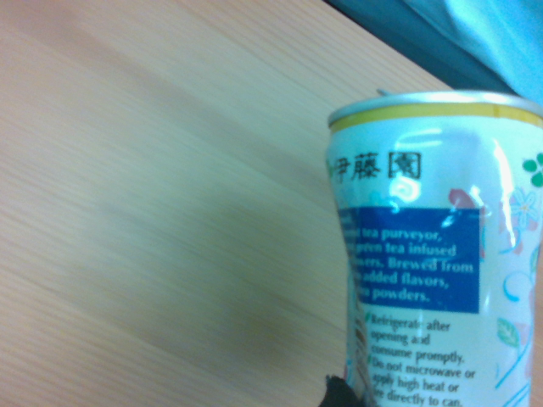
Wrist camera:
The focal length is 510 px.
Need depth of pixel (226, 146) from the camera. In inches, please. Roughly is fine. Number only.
8
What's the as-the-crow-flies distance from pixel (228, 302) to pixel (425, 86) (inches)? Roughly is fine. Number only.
5
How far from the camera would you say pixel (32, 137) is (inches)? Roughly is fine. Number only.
8
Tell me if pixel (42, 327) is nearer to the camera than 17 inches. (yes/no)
yes
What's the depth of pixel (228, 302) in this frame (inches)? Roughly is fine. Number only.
8
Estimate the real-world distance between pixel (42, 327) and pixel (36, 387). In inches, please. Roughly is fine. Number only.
1
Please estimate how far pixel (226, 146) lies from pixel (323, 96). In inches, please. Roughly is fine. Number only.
2
